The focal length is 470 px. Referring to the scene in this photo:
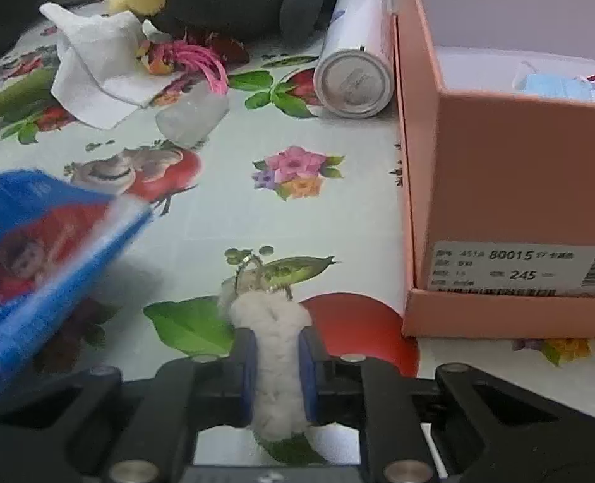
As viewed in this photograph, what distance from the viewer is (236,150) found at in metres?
0.328

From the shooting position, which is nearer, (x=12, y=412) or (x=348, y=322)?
(x=12, y=412)

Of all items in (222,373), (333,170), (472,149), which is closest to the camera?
(222,373)

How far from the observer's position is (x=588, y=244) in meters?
0.154

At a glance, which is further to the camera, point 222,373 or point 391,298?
point 391,298

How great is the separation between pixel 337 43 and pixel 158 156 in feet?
0.512

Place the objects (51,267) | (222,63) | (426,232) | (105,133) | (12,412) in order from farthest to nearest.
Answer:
(222,63) > (105,133) > (51,267) > (426,232) > (12,412)

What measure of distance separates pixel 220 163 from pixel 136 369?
0.161 m

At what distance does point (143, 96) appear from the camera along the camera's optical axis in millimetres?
394

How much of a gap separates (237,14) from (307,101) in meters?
0.116

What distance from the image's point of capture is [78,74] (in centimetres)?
38.9

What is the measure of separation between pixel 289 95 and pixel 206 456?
0.298 meters

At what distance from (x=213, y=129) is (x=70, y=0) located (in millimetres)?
575

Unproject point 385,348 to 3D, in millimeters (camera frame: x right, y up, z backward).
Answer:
(40, -48, -207)

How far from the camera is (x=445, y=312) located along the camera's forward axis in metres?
0.191

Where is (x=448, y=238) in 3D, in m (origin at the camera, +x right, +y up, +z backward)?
(0.055, 0.001, -0.164)

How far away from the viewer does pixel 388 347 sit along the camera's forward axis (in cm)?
20.8

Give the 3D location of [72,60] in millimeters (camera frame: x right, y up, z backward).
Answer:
(-211, 170, -383)

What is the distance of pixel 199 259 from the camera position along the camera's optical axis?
25.5cm

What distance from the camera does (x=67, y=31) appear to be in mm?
376

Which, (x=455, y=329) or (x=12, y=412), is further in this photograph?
(x=455, y=329)

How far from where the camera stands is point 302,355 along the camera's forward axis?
12.1cm

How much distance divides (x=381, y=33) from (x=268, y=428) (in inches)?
12.42
